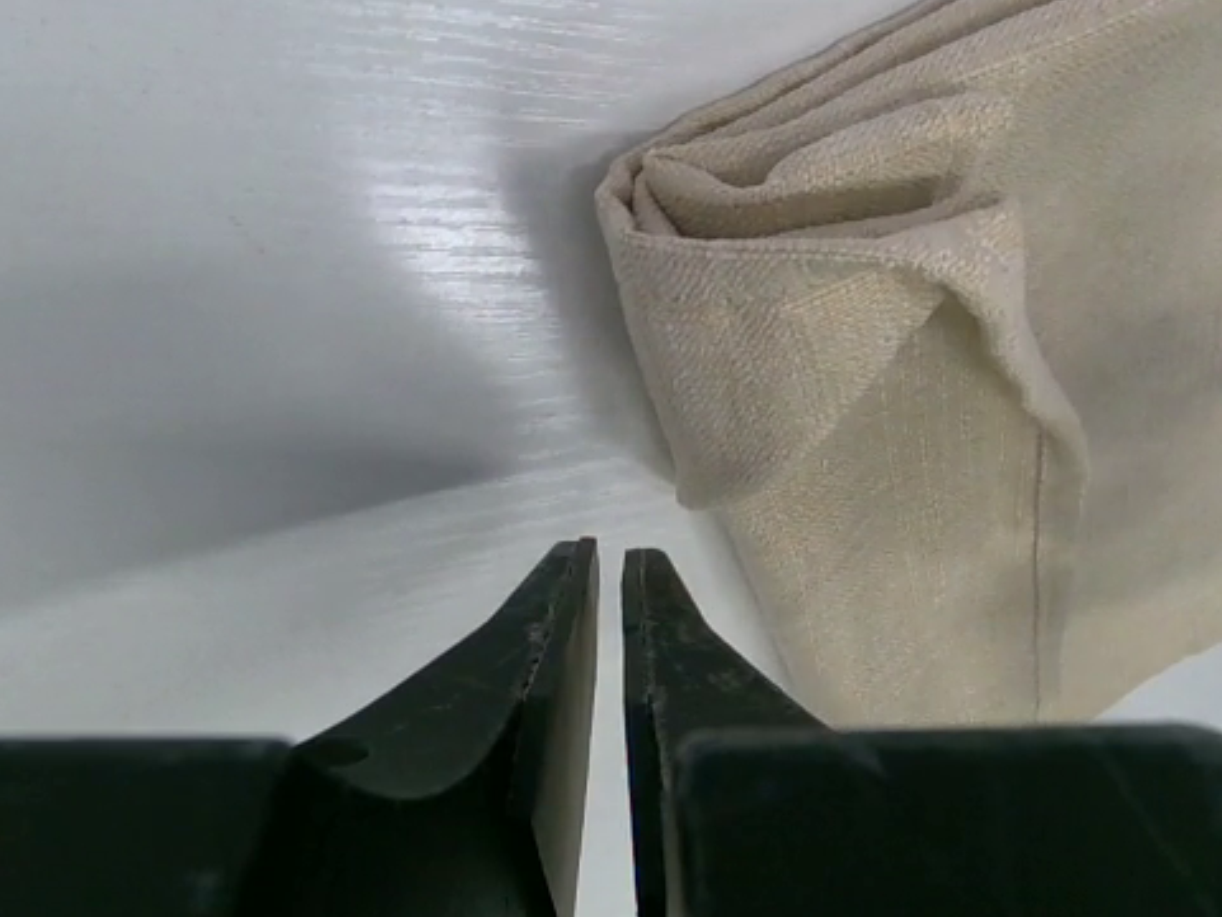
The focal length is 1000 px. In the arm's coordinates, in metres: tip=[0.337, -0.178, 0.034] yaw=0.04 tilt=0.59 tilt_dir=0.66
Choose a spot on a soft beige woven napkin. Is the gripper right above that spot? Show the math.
Soft beige woven napkin: pixel (1088, 234)
Going straight down, the gripper lands at: (546, 486)
Offset right in the image ≈ 0.113 m
Offset up in the image ≈ 0.026 m
Image right, in the arm's axes = (cos(yaw), sin(yaw)) = (cos(0.04), sin(0.04)) = (0.999, 0.040)
Image up, in the arm's axes = (-sin(yaw), cos(yaw)) = (-0.040, 0.999)
Move = offset right × image right + offset up × image up = 0.113 × (0.999, 0.040) + 0.026 × (-0.040, 0.999) = (0.112, 0.030) m
Target = tip + move = (0.337, -0.178) + (0.112, 0.030) = (0.449, -0.148) m
Distance to move = √(0.112² + 0.030²) = 0.116 m
Lined up (within 0.02 m)? 0.116 ≥ 0.02, so no
